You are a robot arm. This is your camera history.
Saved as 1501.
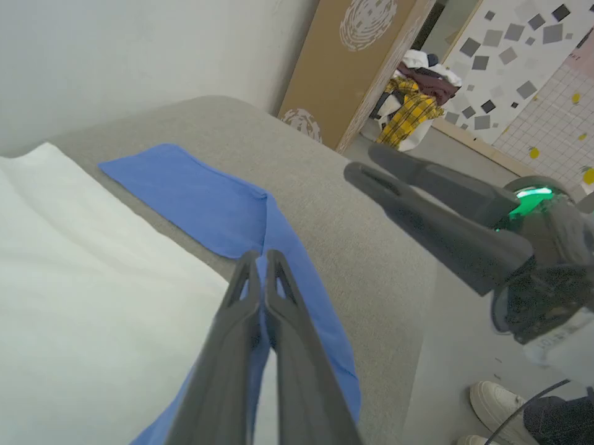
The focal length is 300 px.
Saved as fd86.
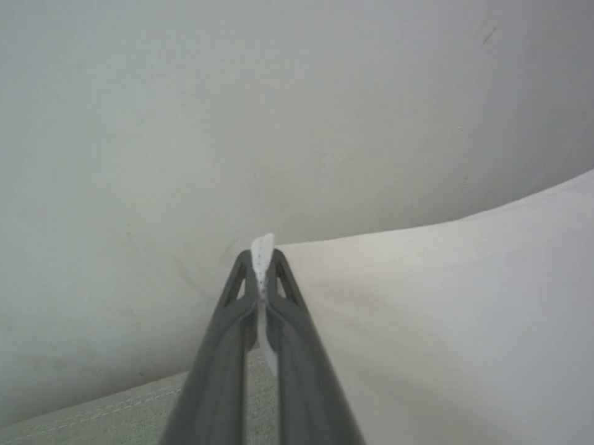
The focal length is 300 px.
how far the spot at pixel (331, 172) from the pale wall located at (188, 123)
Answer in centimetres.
10.5 centimetres
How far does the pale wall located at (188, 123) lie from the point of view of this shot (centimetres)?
20.0 centimetres
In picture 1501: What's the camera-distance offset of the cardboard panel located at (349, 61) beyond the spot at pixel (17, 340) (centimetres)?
70.5 centimetres
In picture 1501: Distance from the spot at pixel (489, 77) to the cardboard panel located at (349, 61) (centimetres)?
137.5 centimetres
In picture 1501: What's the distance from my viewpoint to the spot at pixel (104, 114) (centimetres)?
51.9 centimetres
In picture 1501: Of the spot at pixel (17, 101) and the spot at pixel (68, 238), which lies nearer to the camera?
the spot at pixel (68, 238)
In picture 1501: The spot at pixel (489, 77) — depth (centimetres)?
179.5 centimetres
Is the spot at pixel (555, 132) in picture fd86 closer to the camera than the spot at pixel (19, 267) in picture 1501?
no
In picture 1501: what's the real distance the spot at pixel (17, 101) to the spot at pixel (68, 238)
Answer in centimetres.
30.8 centimetres
